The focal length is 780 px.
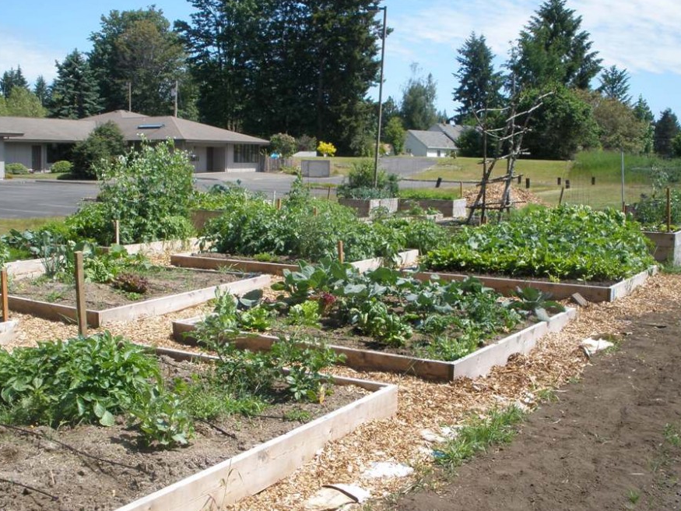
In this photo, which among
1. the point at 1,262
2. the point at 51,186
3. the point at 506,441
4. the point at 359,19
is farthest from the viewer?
the point at 359,19

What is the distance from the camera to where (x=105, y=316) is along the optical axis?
879 centimetres

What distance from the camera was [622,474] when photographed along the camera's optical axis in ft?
16.4

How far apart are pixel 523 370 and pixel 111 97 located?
250ft

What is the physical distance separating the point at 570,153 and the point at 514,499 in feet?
172

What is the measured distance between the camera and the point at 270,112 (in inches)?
2665

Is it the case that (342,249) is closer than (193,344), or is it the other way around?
(193,344)

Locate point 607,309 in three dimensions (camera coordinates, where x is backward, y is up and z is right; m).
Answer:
(-10.22, -0.71, 3.49)

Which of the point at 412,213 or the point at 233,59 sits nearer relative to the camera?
the point at 412,213

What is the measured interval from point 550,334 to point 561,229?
488 cm

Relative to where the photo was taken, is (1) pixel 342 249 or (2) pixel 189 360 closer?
(2) pixel 189 360

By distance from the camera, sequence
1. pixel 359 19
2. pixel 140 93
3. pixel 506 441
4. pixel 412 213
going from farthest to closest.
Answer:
1. pixel 140 93
2. pixel 359 19
3. pixel 412 213
4. pixel 506 441

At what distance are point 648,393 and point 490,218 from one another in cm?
1207

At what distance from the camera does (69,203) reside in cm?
2678

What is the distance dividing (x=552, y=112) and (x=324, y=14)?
70.9 feet

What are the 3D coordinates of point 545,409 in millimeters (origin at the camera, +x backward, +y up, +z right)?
(-6397, -1263, 1681)

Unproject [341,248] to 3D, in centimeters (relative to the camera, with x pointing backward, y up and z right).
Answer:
(-1121, 10, 1)

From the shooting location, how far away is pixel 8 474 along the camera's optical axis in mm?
4299

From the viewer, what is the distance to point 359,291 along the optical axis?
8.13m

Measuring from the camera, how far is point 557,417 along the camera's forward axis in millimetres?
6194

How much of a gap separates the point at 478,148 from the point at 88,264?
5251cm

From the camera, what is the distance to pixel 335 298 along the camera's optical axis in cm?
838

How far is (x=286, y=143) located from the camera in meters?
59.3
